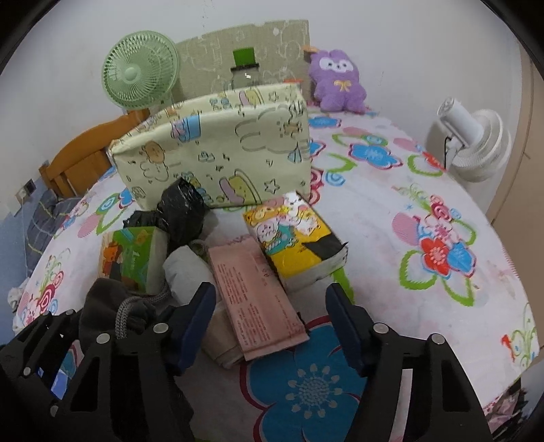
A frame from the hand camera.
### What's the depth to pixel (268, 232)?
15.0 cm

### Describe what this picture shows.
A robot gripper reaches over a round table with a floral cloth, where small packets and crumpled dark items lie in front of a large patterned box, with a plush toy and fans around it.

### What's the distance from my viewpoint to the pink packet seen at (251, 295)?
12.2 cm

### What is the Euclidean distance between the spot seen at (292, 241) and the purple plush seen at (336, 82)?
48.0 cm

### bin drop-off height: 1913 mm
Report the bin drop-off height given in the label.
The bin drop-off height is 1913 mm.

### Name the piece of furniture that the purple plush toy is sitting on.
The table.

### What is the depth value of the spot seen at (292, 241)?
13.9 cm

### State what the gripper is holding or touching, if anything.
The gripper's black fingers don't appear to be holding anything, though they are close to the small items on the table.

